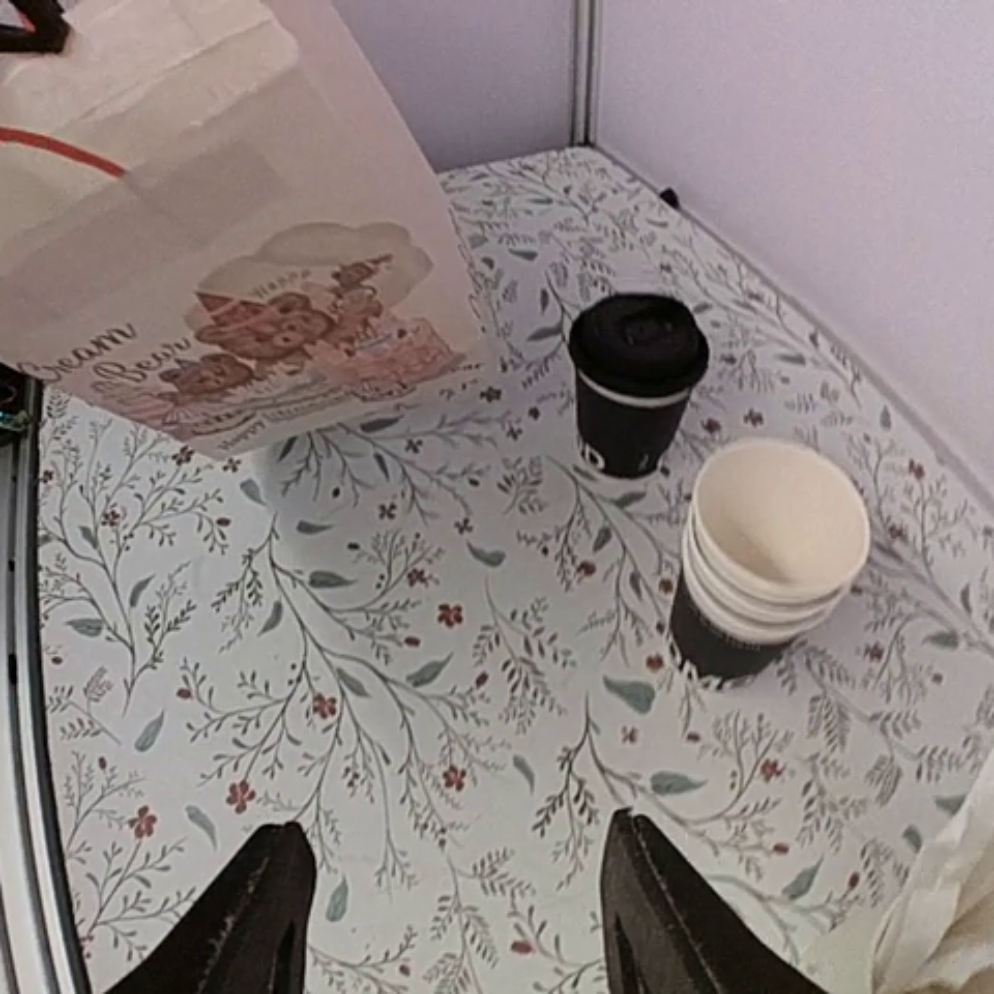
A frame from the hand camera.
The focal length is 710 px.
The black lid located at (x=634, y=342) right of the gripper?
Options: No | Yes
Yes
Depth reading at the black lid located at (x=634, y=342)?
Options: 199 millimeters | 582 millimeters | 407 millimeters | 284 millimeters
407 millimeters
